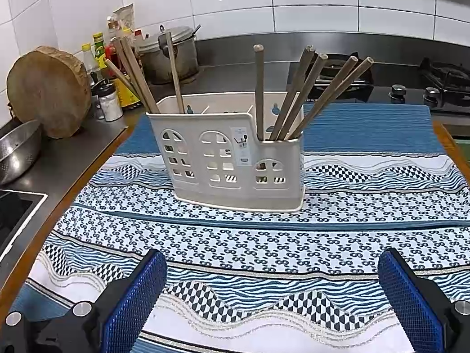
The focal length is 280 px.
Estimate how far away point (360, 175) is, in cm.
41.3
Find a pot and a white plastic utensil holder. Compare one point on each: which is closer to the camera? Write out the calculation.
Pot: at (157, 69), depth ≈ 88.6 cm
White plastic utensil holder: at (217, 162), depth ≈ 33.7 cm
Depths: 33.7 < 88.6
Answer: white plastic utensil holder
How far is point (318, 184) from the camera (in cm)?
40.7
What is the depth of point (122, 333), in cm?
6.4
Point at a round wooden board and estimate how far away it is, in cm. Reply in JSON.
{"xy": [47, 83], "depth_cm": 57.8}
